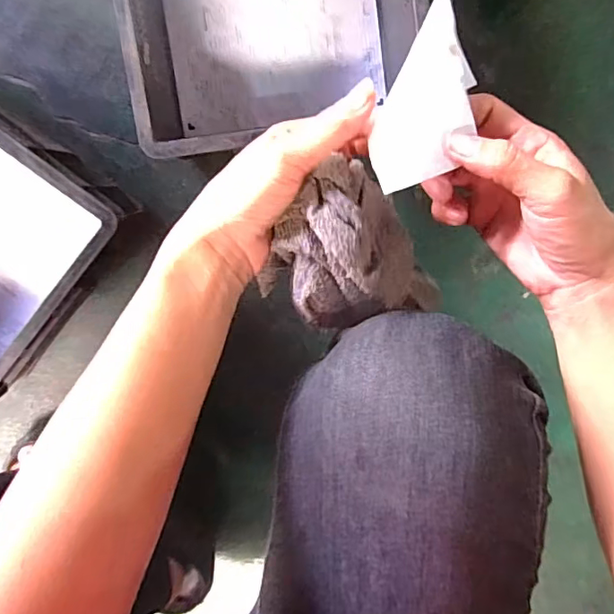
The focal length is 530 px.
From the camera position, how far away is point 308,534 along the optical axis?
0.290 m

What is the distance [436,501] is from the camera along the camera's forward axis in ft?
0.794

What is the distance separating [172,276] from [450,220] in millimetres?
153

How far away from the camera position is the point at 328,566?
0.283 m

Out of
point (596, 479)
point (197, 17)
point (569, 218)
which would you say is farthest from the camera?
point (197, 17)

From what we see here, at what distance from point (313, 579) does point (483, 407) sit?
133mm

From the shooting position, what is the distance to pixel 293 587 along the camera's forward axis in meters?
0.321

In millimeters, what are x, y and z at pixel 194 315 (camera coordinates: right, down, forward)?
(-55, 2, 269)

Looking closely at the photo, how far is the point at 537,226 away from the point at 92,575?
0.255 m

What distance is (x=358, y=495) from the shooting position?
25.4 centimetres

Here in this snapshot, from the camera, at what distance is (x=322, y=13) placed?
1.631 feet

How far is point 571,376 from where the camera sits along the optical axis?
0.291 meters

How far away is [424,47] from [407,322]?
0.139 metres

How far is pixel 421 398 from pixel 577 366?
104mm

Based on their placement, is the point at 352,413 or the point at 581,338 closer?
the point at 352,413

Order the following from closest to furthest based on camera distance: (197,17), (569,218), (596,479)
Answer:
1. (569,218)
2. (596,479)
3. (197,17)

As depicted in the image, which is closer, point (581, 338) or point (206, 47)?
point (581, 338)

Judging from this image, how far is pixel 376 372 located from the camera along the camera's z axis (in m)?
0.250

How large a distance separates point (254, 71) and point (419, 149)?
1.021ft

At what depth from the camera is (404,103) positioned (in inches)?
10.01

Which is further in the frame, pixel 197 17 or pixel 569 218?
pixel 197 17

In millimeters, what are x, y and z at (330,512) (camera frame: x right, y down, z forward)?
(12, 95, 270)

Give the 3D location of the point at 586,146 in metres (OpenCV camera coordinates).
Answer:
(0.305, -0.176, 0.546)
